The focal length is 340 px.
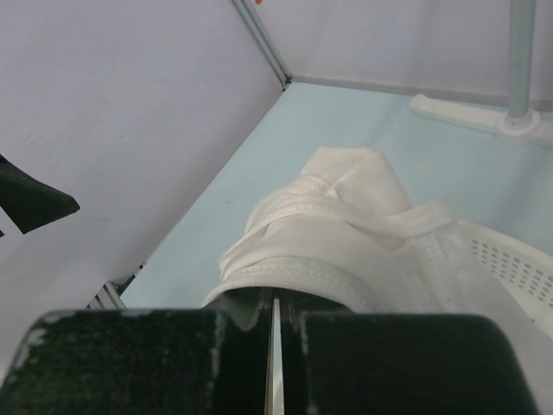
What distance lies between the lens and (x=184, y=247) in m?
0.776

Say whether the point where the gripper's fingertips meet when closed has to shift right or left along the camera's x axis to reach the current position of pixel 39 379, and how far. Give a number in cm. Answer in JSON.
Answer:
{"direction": "left", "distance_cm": 2.1}

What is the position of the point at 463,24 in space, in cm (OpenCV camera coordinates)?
(29.0, -29.2, 52.8)

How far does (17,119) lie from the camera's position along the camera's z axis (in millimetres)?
622

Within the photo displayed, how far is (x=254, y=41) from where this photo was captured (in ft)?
2.879

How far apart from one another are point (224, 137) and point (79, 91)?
0.356 meters

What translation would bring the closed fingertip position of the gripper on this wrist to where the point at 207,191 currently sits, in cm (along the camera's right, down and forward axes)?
(-18.0, -6.2, 69.7)

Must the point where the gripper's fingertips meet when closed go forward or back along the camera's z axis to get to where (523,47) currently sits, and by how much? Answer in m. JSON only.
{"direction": "forward", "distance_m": 0.256}

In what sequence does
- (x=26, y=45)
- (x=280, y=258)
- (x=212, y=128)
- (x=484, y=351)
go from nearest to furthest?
1. (x=484, y=351)
2. (x=280, y=258)
3. (x=26, y=45)
4. (x=212, y=128)

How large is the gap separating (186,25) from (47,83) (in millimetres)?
314

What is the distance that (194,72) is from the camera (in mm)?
806

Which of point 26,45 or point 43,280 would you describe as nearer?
point 26,45

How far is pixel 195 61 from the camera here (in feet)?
2.618

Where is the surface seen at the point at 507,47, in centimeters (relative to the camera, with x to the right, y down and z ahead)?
(35.0, -24.9, 51.4)

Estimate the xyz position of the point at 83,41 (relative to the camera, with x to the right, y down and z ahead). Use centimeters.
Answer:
(-38.0, -32.5, 64.5)

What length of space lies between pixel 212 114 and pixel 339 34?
0.364m

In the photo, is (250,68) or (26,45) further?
(250,68)

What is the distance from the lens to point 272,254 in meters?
0.124

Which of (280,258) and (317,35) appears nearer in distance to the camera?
(280,258)

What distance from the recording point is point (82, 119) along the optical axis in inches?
27.12

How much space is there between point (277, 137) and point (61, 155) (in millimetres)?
468

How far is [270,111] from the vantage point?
0.898 m

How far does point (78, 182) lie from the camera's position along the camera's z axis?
0.725 metres

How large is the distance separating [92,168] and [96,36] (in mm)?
265

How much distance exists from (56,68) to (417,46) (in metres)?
0.677

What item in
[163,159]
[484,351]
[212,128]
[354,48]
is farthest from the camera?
[212,128]

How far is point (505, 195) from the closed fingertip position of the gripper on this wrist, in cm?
46.9
